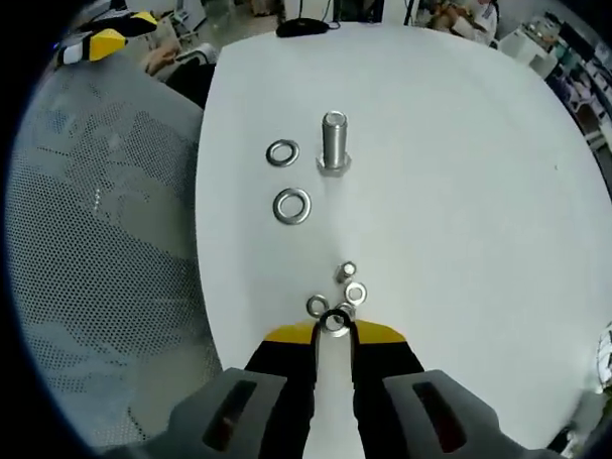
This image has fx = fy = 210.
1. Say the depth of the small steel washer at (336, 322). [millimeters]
124 millimeters
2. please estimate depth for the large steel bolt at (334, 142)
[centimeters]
16.4 centimeters
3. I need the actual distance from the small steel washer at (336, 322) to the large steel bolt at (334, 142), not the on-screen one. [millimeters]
136 millimeters
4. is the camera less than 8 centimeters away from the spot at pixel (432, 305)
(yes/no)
No
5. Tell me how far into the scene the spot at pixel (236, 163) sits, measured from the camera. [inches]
8.9 inches
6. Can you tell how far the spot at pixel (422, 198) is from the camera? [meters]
0.193 meters
